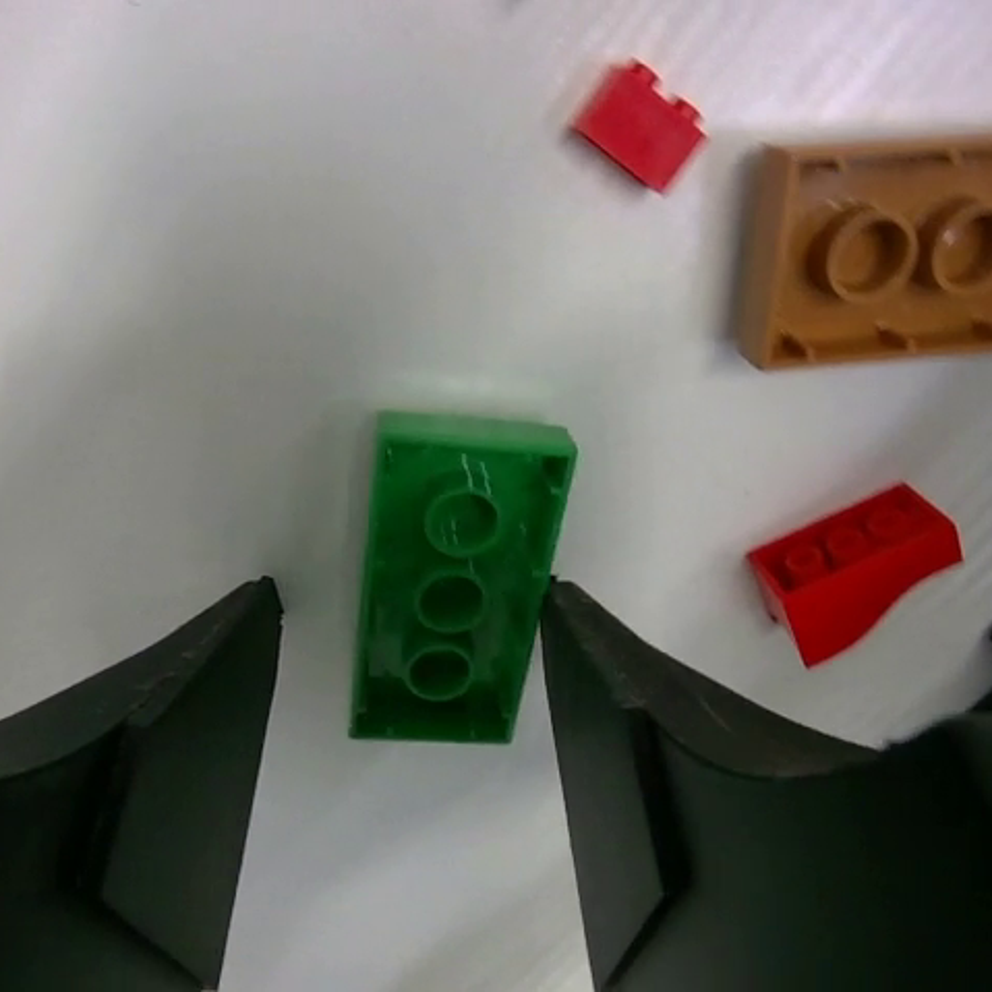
### width of the green brick?
3cm.

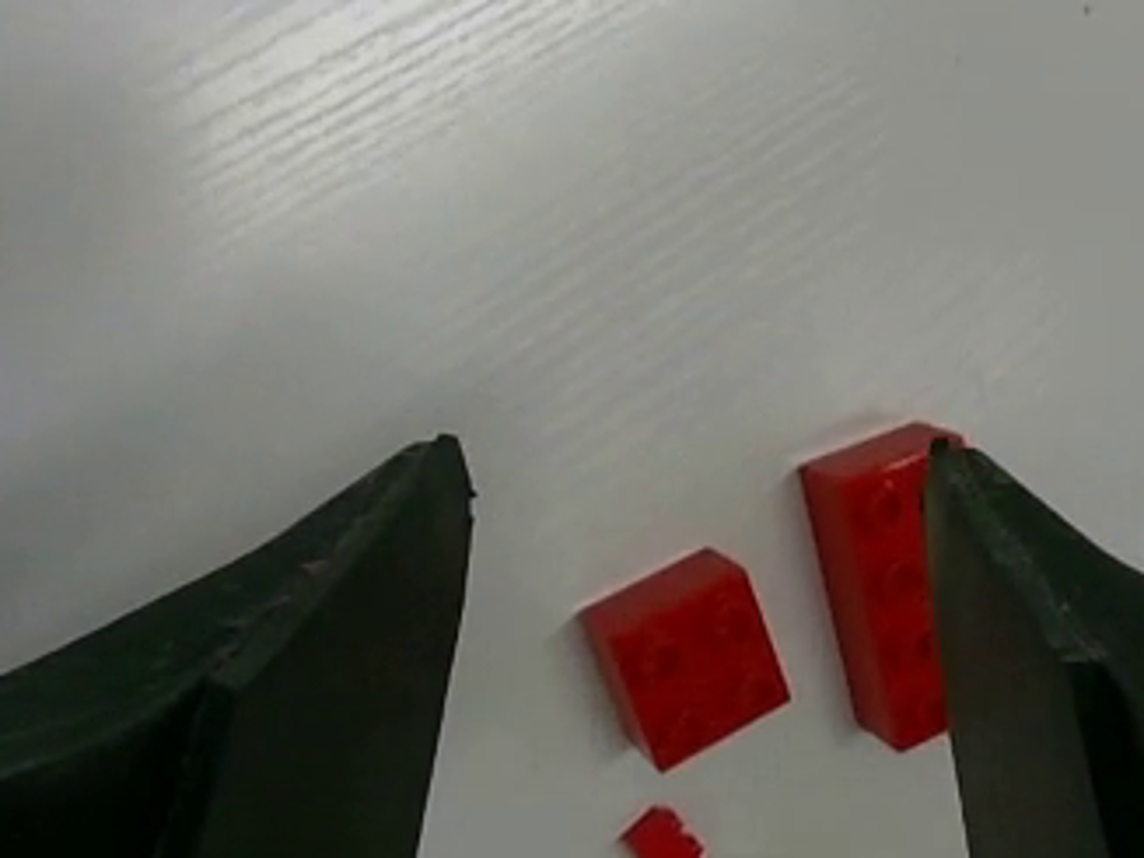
### width of the red plastic brick at (687, 660)?
3cm.

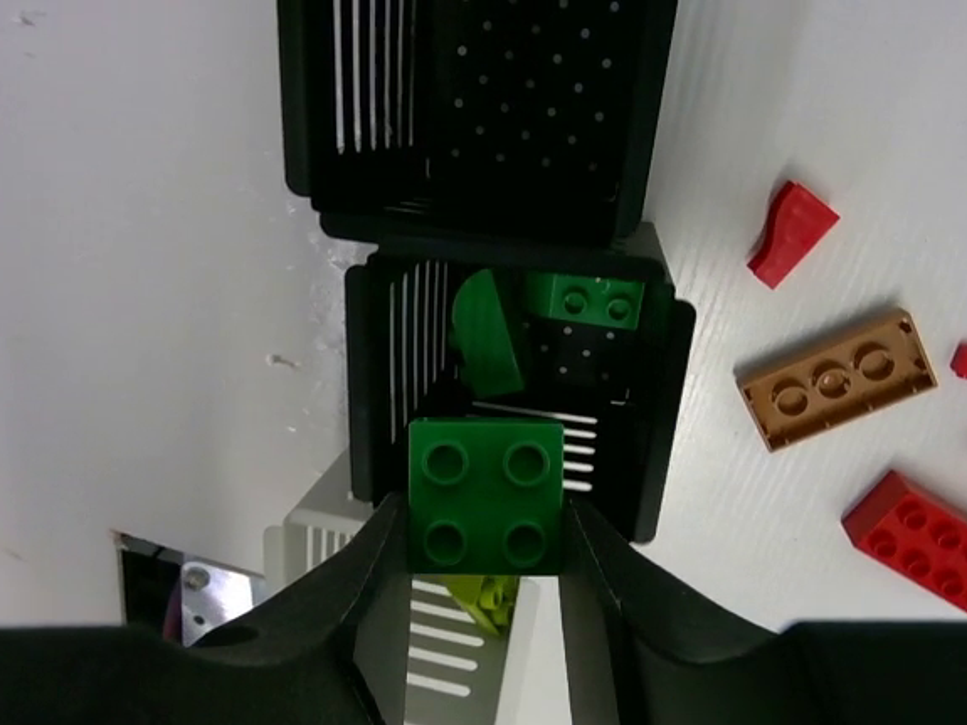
### width of the green square brick at (485, 475)?
3cm.

